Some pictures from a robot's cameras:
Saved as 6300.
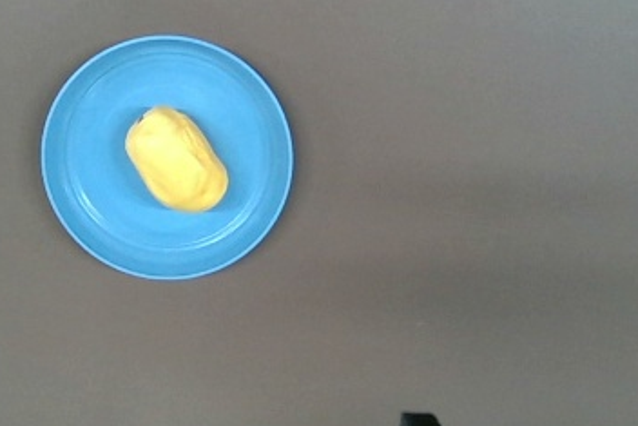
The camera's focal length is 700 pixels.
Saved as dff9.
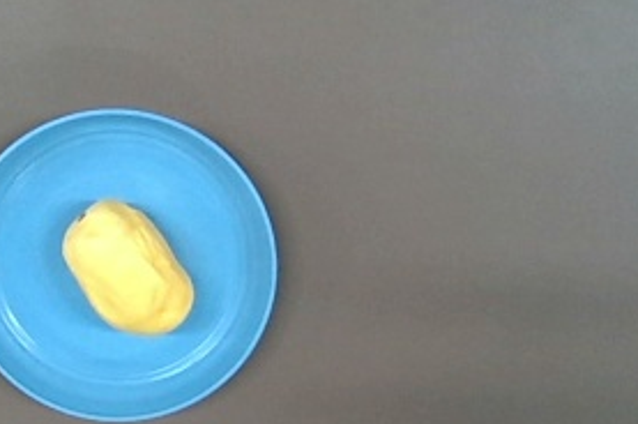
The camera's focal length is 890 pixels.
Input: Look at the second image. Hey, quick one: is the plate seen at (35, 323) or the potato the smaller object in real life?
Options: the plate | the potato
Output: the potato
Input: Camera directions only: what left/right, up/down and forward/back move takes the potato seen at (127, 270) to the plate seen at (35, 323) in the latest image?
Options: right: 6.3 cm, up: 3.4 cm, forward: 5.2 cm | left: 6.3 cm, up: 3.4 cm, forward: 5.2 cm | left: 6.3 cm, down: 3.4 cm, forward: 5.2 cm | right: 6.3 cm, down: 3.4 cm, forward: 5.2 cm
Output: left: 6.3 cm, down: 3.4 cm, forward: 5.2 cm
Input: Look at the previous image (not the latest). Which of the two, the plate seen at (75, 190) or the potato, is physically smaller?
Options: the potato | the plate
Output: the potato
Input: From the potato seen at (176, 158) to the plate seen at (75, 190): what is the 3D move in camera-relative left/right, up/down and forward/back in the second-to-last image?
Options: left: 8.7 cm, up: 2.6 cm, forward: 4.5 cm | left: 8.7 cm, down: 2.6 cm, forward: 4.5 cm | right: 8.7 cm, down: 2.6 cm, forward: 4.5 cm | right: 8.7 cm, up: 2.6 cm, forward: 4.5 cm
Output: left: 8.7 cm, down: 2.6 cm, forward: 4.5 cm
